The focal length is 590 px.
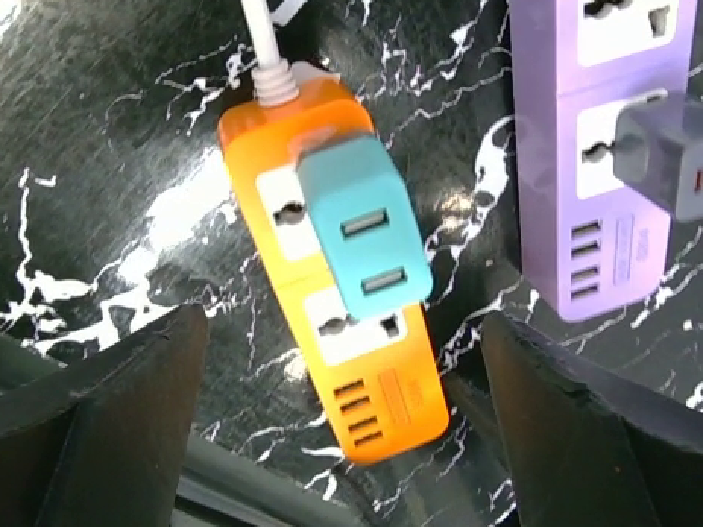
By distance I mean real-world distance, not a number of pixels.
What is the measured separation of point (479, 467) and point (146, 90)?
0.26 meters

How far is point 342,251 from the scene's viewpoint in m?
0.15

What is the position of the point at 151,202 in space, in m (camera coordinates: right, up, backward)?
(-0.073, 0.022, -0.214)

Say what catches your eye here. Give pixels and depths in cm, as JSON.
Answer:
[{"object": "teal plug", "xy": [365, 233], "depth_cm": 15.2}, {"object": "orange strip", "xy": [380, 412], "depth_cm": 24.9}]

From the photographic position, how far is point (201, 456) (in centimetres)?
30.0

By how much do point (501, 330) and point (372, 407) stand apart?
0.406ft

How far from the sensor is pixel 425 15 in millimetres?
203

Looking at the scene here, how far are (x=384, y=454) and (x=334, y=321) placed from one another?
3.07 inches

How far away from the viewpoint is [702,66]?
0.779 ft

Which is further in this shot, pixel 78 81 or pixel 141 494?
pixel 78 81

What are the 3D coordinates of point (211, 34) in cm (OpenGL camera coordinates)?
(-4.6, 7.5, -19.1)

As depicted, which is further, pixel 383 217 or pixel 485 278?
pixel 485 278

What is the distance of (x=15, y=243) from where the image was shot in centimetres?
21.0

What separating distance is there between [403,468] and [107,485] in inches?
9.62

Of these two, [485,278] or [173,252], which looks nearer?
[173,252]

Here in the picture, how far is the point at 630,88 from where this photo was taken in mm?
193

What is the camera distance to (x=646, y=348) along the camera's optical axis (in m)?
0.31

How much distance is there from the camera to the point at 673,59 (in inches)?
7.53
